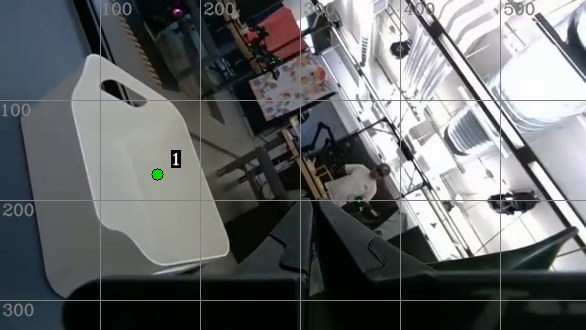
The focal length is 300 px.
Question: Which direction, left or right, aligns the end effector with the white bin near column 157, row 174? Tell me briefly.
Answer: Confirmed: left.

